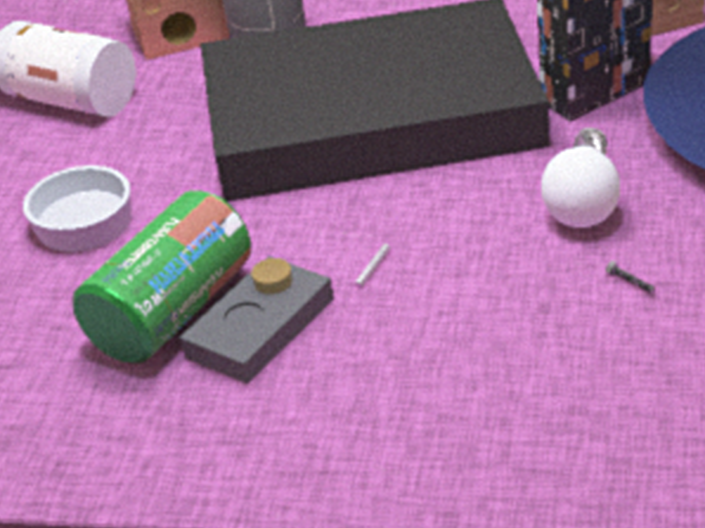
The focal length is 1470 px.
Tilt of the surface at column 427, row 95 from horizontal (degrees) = 0 degrees
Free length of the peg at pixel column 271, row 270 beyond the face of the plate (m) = 0.011 meters
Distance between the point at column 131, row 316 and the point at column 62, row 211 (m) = 0.209 meters
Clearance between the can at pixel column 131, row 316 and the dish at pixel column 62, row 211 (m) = 0.055 meters
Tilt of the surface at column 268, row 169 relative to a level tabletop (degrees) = 90 degrees
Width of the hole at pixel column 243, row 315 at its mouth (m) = 0.027 meters
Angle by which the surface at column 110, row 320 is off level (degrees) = 90 degrees
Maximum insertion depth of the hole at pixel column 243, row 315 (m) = 0.003 meters
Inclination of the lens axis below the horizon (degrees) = 39 degrees
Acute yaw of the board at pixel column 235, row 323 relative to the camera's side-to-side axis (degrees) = 55 degrees
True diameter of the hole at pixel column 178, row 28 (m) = 0.031 meters
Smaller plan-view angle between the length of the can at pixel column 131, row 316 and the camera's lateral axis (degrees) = 57 degrees
